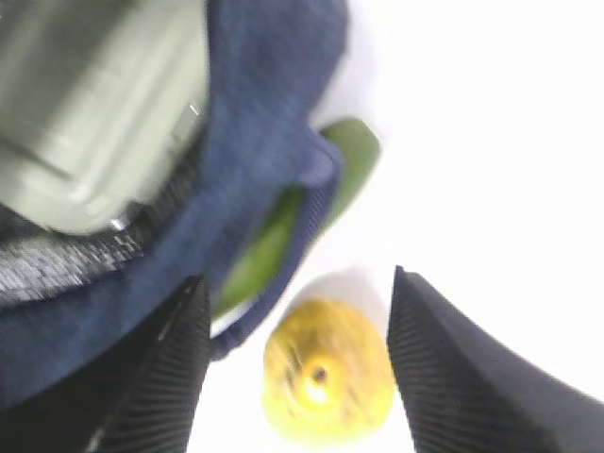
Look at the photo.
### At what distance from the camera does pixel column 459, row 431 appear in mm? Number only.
76

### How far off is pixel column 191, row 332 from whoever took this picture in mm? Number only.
99

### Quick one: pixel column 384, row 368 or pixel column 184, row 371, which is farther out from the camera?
pixel column 384, row 368

